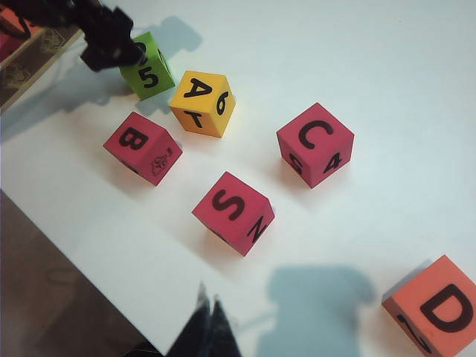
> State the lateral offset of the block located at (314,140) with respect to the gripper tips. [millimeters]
71 right
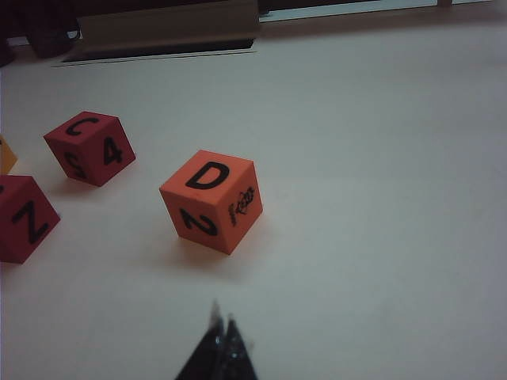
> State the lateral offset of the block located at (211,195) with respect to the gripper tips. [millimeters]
25 left
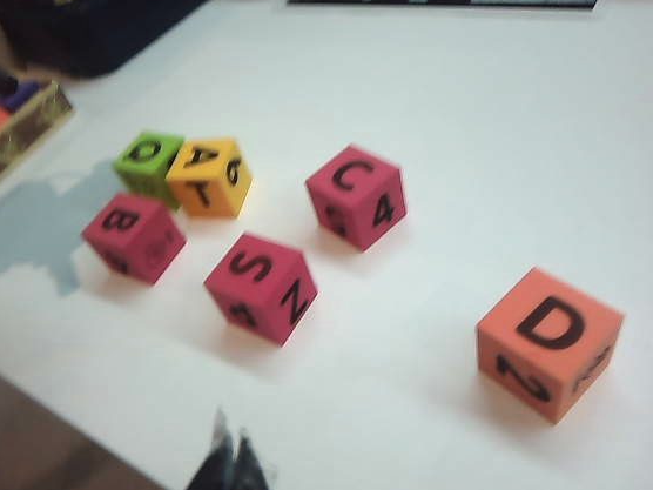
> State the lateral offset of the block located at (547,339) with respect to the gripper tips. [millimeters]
139 right
